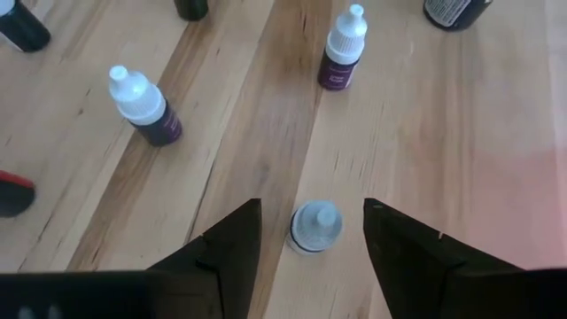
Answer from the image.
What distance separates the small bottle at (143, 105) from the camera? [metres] 0.111 metres.
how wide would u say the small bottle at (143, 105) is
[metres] 0.017 metres.
